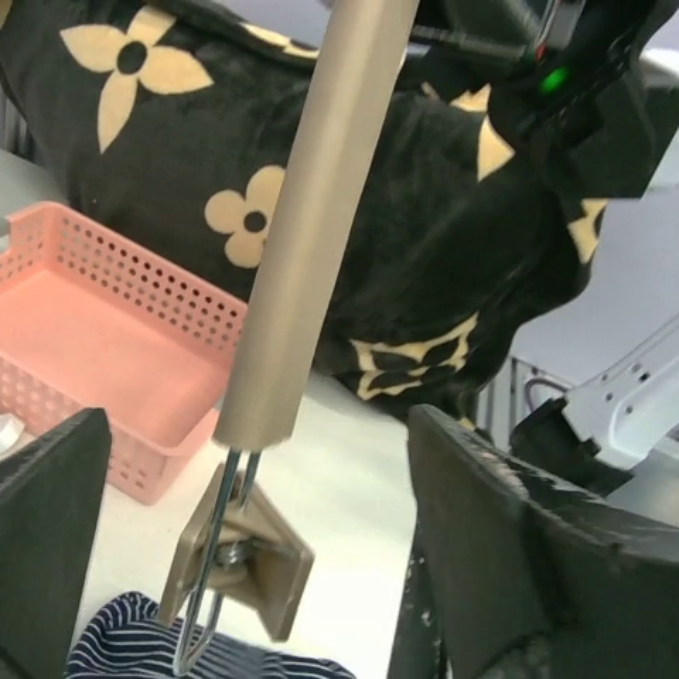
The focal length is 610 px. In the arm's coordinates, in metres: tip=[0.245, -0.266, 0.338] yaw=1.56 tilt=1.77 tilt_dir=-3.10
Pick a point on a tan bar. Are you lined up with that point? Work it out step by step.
Tan bar: pixel (367, 38)
Going straight down, the gripper lands at: (257, 417)
Error right in the picture ~ 0.002 m
Error up in the picture ~ 0.025 m
Picture right, in the arm's axes = (cos(yaw), sin(yaw)) = (cos(1.56), sin(1.56)) = (0.011, 1.000)
Picture up, in the arm's axes = (-sin(yaw), cos(yaw)) = (-1.000, 0.011)
Move = error right * picture right + error up * picture up = 0.002 * (0.011, 1.000) + 0.025 * (-1.000, 0.011) = (-0.025, 0.002) m
New position = tip + move = (0.245, -0.266) + (-0.025, 0.002) = (0.220, -0.264) m
Distance to move = sqrt((-0.025)**2 + 0.002**2) = 0.025 m
Lined up (within 0.02 m)? 0.025 >= 0.02, so no
